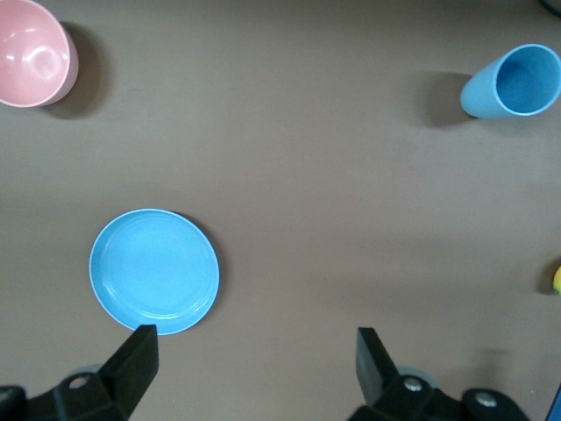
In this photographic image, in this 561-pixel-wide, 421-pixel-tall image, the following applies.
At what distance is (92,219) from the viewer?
0.521 meters

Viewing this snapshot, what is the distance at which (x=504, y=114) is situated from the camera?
40.9 cm

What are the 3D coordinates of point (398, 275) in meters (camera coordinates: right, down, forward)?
(0.178, 0.099, 0.522)

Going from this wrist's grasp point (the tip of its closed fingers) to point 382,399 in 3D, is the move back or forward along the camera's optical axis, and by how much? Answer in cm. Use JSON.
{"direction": "back", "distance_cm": 6.5}

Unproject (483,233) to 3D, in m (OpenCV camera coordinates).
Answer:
(0.303, 0.033, 0.509)

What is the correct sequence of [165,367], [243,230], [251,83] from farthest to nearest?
[165,367], [243,230], [251,83]

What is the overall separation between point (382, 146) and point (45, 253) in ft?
1.794

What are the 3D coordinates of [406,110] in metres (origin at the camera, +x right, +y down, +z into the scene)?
(0.178, -0.145, 0.485)

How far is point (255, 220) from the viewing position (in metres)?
0.514

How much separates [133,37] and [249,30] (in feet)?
0.544

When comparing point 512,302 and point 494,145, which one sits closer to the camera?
point 494,145

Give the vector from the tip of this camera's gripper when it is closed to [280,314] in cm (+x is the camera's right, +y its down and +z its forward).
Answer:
(0.7, 10.2, 37.2)

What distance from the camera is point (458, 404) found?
10.1 cm

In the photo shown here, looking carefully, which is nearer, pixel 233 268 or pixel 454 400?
pixel 454 400

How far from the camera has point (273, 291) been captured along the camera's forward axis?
0.530 meters

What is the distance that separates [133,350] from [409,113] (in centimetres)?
47.3

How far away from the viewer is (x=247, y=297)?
53.3cm

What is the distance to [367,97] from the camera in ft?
1.588

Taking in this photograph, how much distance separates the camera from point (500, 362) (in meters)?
0.539

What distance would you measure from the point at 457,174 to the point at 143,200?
471mm

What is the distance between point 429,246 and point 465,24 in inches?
12.46

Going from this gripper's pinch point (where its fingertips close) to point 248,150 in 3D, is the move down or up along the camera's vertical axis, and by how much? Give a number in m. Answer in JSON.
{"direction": "up", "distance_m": 0.150}

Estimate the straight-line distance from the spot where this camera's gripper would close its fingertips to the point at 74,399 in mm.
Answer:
83

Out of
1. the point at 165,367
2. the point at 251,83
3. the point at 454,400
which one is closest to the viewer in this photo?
the point at 454,400

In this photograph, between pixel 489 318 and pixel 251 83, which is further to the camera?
pixel 489 318

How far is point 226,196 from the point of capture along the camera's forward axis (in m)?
0.510

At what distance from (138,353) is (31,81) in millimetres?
522
